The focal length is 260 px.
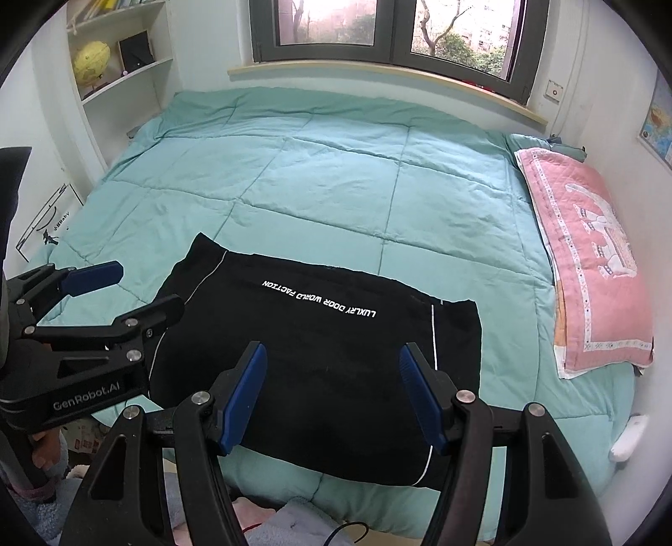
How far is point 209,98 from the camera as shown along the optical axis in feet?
2.844

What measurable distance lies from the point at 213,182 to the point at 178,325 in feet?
1.441

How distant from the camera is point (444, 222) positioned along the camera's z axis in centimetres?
56.1

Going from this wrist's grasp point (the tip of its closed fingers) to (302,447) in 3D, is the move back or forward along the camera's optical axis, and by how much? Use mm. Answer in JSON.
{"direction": "forward", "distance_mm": 152}

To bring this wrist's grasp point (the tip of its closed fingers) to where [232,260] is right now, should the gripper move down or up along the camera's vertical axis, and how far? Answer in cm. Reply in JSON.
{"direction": "up", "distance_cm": 7.3}

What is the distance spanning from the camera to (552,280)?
0.449 m

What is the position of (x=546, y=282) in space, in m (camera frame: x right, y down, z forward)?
(0.484, 0.005, 0.448)

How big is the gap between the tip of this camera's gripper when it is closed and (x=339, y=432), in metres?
0.233

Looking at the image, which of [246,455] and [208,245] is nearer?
[246,455]

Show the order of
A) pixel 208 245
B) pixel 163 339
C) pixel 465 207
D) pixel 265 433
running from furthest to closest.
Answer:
pixel 465 207 → pixel 208 245 → pixel 163 339 → pixel 265 433

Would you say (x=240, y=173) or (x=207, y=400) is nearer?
(x=207, y=400)

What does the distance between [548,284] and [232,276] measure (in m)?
0.671

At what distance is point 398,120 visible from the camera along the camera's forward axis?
0.791 m

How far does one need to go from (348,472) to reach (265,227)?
488mm

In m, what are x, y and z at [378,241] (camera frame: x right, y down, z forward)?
(0.092, -0.081, 0.535)

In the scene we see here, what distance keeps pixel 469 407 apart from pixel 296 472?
0.339 meters

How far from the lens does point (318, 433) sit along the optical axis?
295 millimetres

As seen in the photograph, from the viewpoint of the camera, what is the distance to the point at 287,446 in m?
0.280

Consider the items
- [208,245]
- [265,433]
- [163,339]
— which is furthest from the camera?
[208,245]

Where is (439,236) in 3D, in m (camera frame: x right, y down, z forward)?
(0.232, -0.096, 0.538)

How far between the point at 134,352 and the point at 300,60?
1.186m

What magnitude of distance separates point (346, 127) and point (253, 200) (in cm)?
45.7

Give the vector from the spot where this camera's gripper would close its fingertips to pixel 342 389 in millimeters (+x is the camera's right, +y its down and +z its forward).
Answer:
(10, 114, 208)

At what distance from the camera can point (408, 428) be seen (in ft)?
0.986

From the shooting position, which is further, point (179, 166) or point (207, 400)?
point (179, 166)

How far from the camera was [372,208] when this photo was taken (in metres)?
0.593

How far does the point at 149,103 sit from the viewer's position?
0.826 metres
